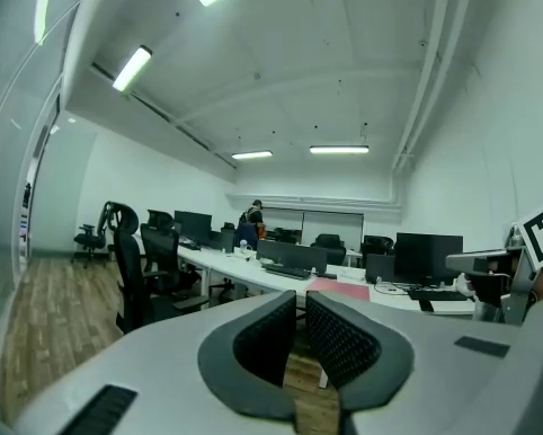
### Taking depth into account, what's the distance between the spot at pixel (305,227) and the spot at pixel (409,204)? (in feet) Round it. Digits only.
9

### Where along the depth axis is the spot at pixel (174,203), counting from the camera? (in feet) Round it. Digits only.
13

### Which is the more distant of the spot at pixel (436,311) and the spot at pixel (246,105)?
spot at pixel (246,105)

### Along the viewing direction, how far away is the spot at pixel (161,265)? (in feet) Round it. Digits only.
5

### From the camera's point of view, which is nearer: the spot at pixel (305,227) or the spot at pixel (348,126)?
spot at pixel (348,126)

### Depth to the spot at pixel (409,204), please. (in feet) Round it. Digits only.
10

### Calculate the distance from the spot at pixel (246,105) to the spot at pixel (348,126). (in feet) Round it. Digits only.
7

